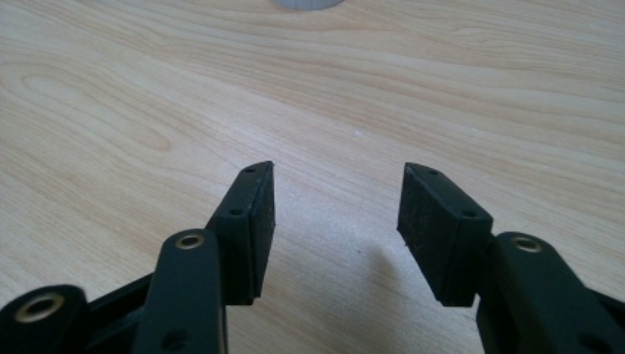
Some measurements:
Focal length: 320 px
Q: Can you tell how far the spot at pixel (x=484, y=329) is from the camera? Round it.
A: Estimated at 7 cm.
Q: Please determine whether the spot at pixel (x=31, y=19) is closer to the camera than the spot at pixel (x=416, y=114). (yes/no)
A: no
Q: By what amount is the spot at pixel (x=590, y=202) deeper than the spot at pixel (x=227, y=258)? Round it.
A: 6 cm more distance.
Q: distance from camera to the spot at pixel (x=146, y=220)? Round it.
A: The spot at pixel (x=146, y=220) sits about 13 cm away.
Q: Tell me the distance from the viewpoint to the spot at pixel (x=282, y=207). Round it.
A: The depth is 13 cm.
